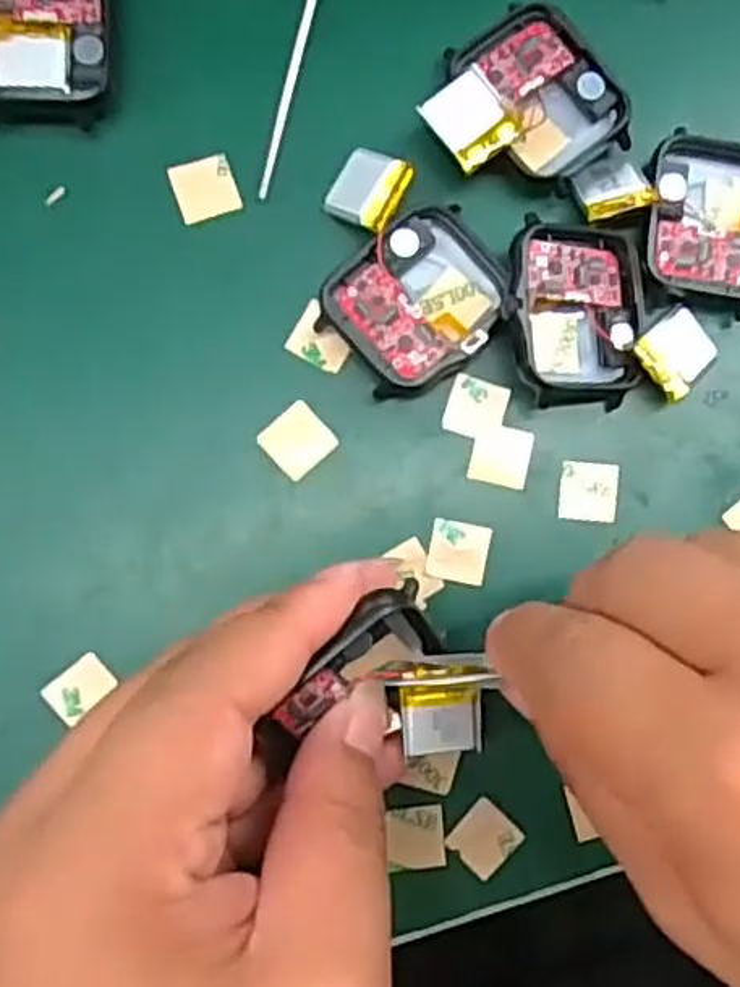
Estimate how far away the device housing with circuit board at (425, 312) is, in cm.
25.5
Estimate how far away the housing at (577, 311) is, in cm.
25.7
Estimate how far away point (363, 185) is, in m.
0.253
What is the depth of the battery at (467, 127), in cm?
25.3
